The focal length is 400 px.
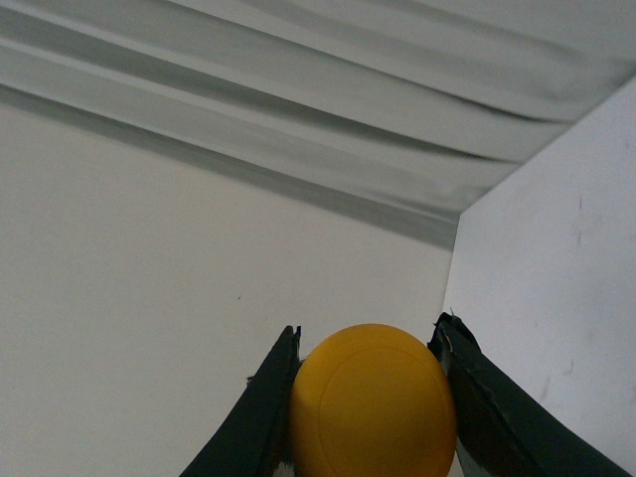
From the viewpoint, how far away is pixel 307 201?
87.0 centimetres

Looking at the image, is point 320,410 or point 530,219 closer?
point 320,410

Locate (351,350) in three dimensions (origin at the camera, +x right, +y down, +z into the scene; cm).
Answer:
(0.7, 2.2, 8.1)

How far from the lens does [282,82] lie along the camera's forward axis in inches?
22.59

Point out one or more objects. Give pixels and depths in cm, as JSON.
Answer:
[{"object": "yellow cap", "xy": [373, 402], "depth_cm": 7.7}]

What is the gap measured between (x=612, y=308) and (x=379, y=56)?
0.389m

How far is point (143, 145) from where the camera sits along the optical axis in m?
0.850

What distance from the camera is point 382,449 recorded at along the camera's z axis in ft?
0.244

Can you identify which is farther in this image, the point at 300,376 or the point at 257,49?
the point at 257,49

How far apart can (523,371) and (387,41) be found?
1.499ft

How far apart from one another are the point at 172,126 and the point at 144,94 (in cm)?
9.4

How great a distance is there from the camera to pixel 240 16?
0.478 meters

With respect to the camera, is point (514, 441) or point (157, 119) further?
point (157, 119)

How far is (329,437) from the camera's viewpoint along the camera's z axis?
0.243 feet

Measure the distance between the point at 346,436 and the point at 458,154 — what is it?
0.666 meters

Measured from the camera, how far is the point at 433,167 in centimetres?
72.1

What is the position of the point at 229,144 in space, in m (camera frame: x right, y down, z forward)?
(-0.180, -0.197, 0.790)

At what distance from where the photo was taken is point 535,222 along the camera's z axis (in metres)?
0.593
